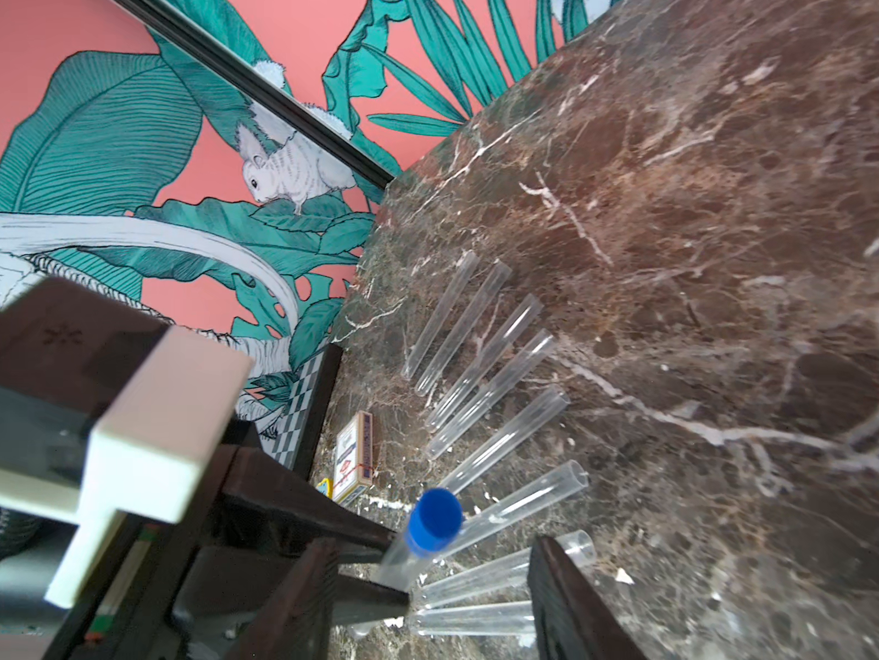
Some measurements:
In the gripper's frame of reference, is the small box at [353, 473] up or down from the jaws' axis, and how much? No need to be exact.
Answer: 0.21 m down
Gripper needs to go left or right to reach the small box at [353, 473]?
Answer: left
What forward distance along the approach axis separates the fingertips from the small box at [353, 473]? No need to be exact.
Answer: ~0.24 m
